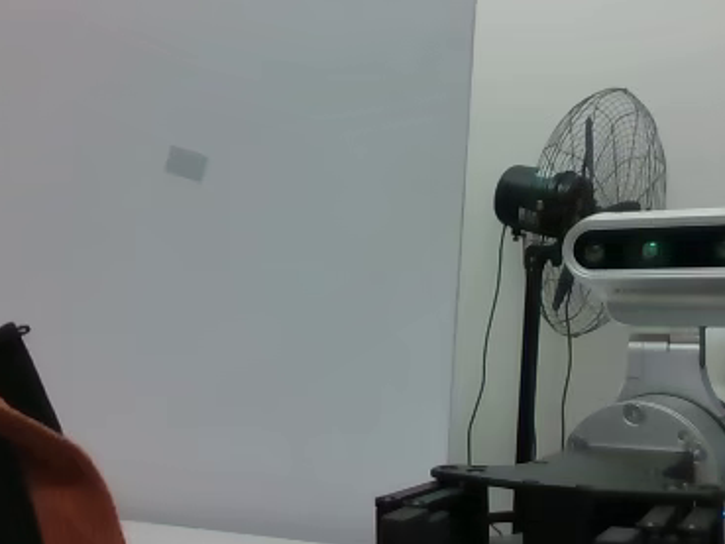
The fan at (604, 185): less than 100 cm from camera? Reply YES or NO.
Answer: NO
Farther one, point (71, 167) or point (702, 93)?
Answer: That's point (702, 93).
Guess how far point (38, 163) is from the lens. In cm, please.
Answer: Approximately 92.8 cm.
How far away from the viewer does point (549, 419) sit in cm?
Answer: The camera is 217.5 cm from point (549, 419).
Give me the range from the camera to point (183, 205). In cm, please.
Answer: Depth: 91.0 cm.
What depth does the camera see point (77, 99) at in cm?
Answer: 91.7 cm or so.
